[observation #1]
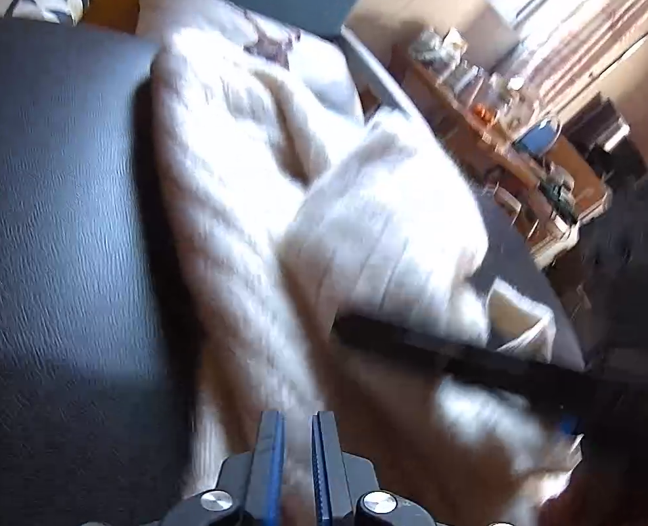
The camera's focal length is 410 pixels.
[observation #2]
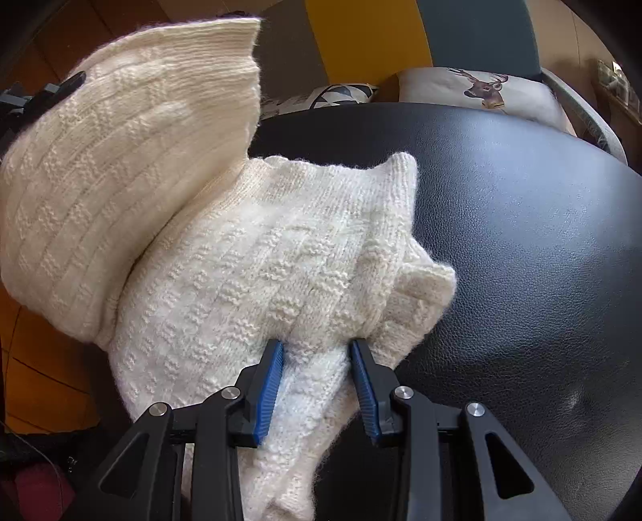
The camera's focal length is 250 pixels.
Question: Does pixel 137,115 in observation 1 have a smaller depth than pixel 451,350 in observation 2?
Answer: no

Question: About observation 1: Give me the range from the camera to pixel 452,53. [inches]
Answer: 47.6

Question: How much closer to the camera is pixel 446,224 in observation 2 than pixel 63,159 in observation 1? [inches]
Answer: 1.5

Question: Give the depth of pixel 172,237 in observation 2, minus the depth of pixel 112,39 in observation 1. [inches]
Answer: -5.6

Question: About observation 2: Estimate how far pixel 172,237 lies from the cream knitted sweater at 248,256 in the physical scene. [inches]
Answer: 2.5

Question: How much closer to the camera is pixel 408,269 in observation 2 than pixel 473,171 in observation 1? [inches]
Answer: 48.7

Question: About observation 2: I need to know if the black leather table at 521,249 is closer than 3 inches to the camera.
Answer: no

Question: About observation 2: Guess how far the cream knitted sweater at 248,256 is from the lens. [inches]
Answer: 5.4

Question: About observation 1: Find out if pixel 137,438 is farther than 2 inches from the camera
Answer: yes

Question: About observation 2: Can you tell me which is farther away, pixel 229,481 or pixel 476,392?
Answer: pixel 476,392

